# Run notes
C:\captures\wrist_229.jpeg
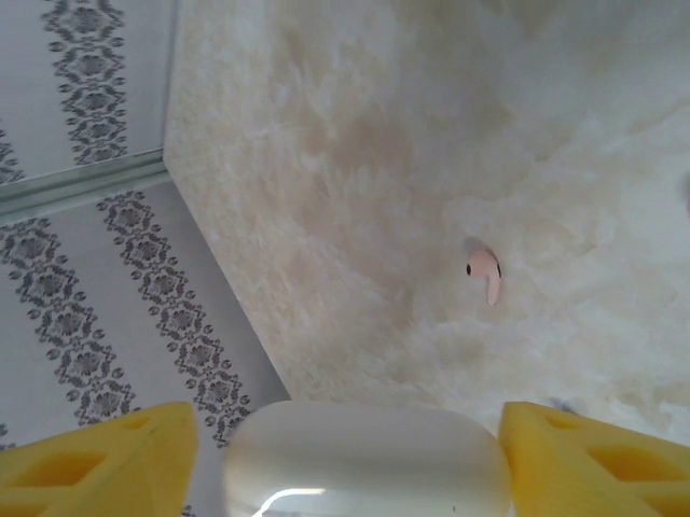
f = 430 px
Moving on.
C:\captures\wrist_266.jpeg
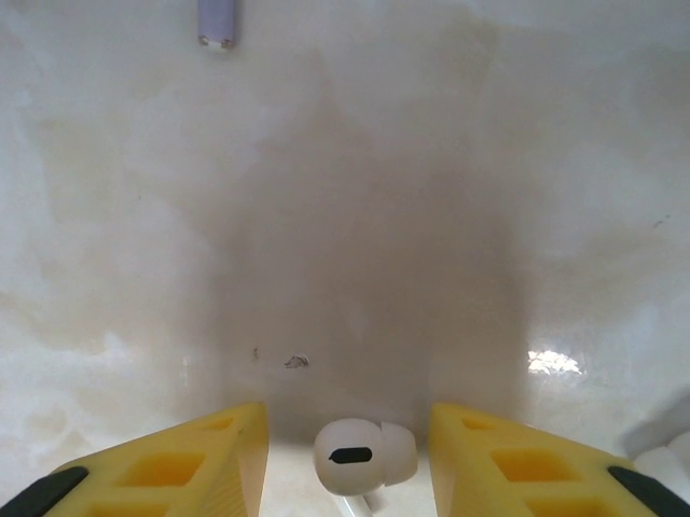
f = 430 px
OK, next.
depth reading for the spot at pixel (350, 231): 9 cm
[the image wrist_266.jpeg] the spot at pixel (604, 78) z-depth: 7 cm
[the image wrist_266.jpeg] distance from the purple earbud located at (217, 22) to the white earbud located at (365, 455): 9 cm
